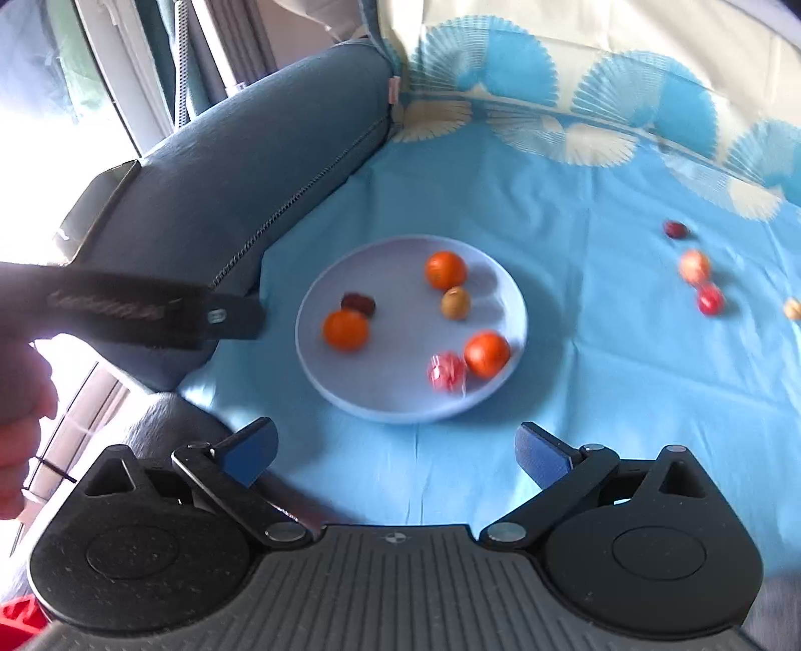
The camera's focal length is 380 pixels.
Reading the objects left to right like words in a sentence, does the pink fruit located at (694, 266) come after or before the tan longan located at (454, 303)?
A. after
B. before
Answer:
A.
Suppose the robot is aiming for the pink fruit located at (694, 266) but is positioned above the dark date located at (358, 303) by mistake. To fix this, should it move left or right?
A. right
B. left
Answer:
A.
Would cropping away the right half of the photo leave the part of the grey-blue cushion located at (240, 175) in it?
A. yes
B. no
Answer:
A.
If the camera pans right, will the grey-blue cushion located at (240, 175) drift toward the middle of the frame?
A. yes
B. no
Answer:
B.
